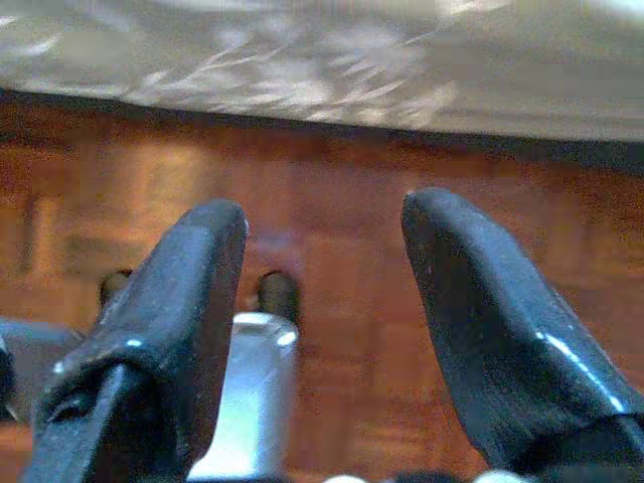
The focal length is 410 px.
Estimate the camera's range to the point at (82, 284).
The point at (82, 284) sits about 0.699 m away.
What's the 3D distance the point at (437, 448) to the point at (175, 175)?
Roughly 0.650 m in a straight line.
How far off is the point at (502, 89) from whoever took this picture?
It's about 0.345 m away.
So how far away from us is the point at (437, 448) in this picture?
About 0.708 m.
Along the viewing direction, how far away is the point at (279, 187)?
Close to 0.662 m.
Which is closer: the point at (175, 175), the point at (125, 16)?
The point at (125, 16), it seems.
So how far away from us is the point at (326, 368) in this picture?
Somewhere near 0.699 m.
